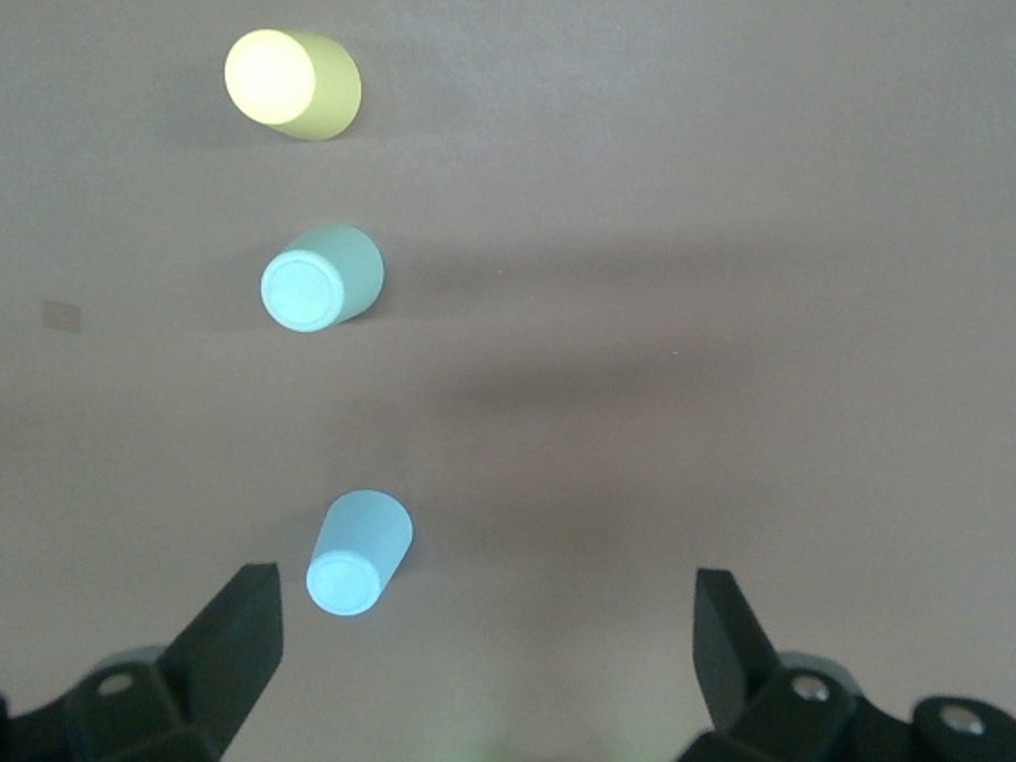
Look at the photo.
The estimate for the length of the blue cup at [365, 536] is 10.0 centimetres.
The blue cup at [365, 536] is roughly 6.6 centimetres across.
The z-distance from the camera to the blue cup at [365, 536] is 54.1 centimetres.
